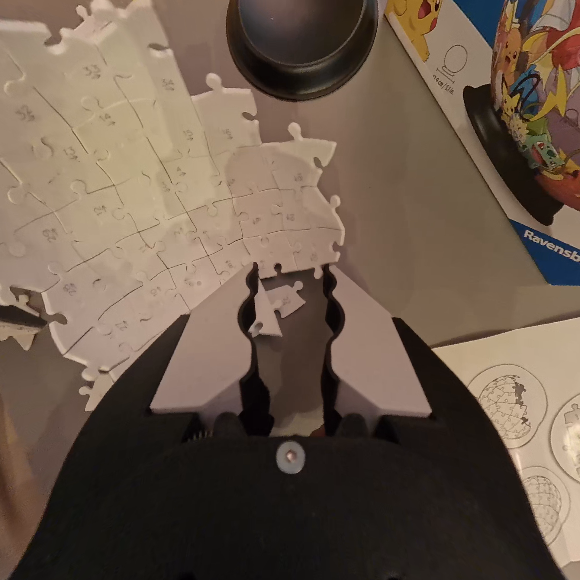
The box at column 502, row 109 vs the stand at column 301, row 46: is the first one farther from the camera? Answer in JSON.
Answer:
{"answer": false}
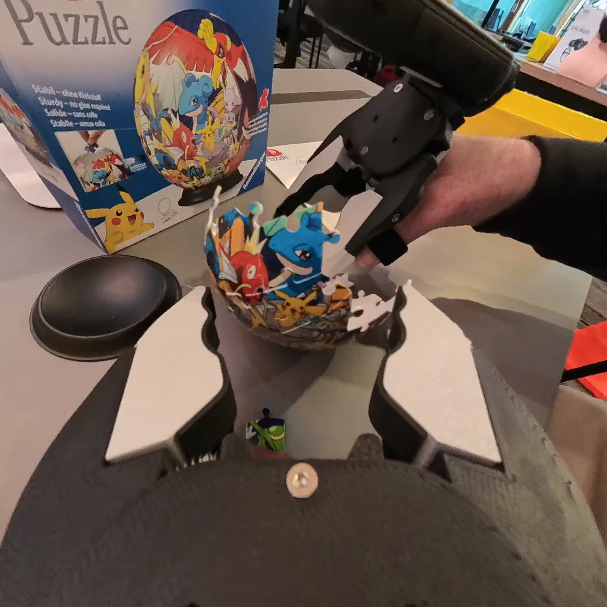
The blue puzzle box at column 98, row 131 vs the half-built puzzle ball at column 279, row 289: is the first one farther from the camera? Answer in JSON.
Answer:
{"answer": true}
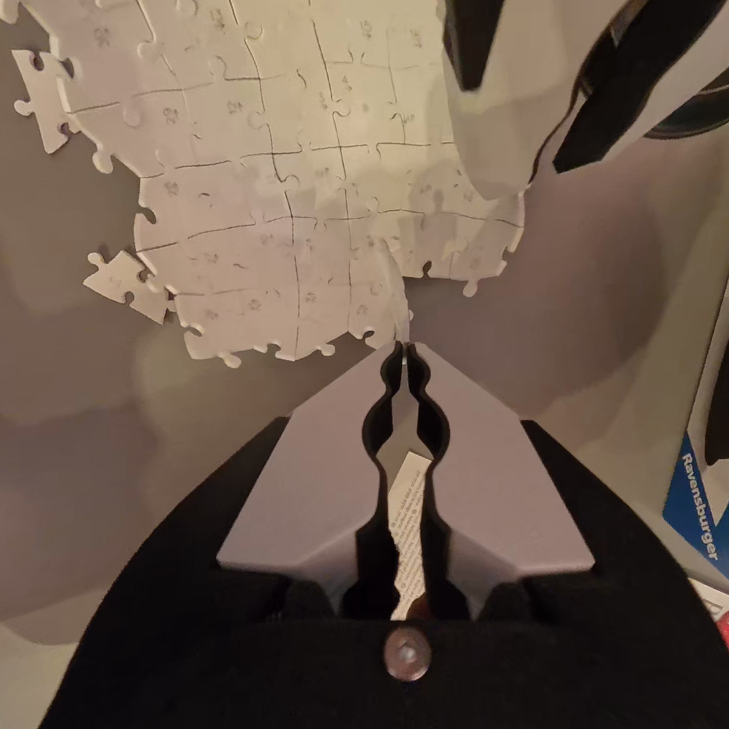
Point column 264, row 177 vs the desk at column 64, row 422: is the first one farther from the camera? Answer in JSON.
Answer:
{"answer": false}
